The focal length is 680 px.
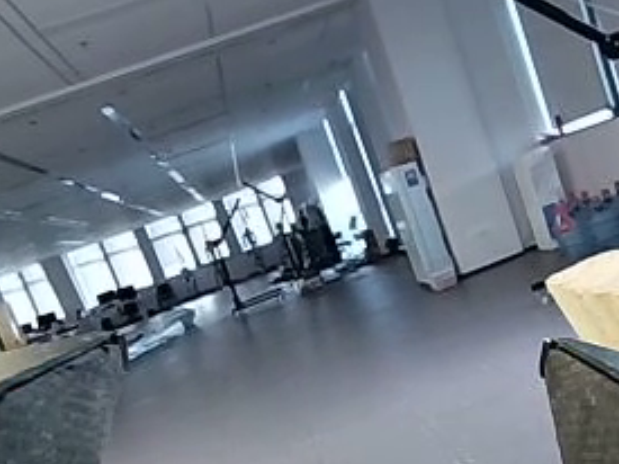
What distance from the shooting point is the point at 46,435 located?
8.2 cm

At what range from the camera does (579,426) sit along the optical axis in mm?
90

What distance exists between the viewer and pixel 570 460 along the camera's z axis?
3.69 inches

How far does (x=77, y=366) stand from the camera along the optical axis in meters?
0.091

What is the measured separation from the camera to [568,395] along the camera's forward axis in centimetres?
9.5
